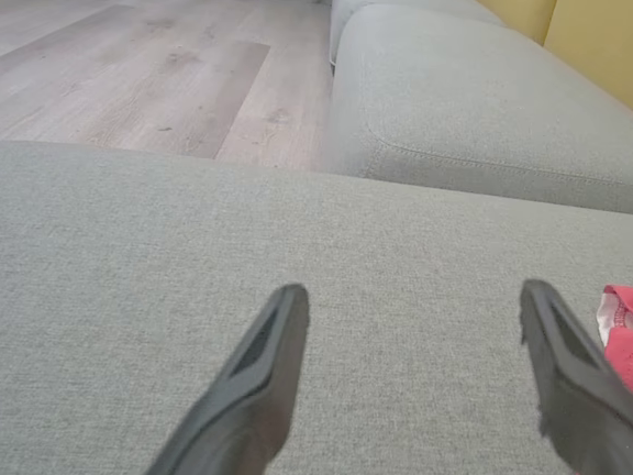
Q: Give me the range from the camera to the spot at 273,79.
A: 77.2 in.
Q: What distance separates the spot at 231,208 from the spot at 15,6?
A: 94.6 in.
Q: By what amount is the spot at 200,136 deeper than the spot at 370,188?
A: 38.1 in.
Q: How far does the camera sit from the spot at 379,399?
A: 9.6 in.
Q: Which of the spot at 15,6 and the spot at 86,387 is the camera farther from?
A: The spot at 15,6.
